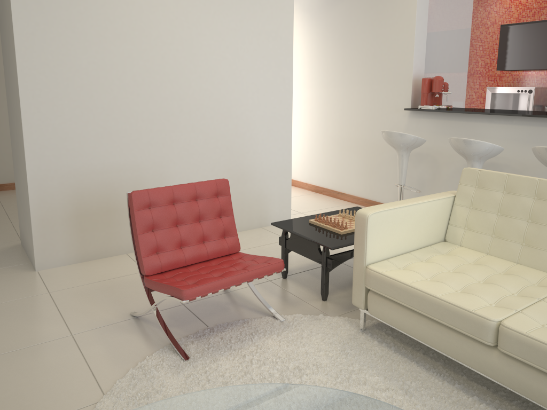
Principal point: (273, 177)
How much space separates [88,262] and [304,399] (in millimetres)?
2815

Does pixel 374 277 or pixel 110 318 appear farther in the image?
pixel 110 318

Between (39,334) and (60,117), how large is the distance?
165 centimetres

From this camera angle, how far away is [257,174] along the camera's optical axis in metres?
4.75

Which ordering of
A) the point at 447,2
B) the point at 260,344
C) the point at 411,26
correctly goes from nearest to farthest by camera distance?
the point at 260,344
the point at 411,26
the point at 447,2

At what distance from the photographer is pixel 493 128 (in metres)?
4.34

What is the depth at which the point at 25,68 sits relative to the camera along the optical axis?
11.3ft

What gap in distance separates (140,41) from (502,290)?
10.4 feet

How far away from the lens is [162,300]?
103 inches

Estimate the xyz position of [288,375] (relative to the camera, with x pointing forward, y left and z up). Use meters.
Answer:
(2.36, -0.08, -0.99)

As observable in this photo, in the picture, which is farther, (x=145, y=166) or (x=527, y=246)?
(x=145, y=166)

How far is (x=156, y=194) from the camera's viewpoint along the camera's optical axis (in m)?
2.86

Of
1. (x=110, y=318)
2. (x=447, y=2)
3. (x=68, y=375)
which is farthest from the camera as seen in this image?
(x=447, y=2)

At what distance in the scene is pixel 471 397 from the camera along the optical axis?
7.20 feet

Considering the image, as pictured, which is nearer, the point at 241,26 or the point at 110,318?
the point at 110,318

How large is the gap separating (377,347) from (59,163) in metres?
2.68

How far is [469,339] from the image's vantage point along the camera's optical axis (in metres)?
2.17

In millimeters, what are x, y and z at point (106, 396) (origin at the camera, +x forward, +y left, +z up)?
(2197, 776, -1019)

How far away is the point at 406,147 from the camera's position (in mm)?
4623

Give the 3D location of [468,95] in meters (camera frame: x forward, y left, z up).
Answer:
(7.90, -3.25, 1.36)

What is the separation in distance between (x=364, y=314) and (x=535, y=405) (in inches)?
36.9

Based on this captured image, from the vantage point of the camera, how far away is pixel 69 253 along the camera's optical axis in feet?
12.5

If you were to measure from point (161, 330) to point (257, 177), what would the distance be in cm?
220
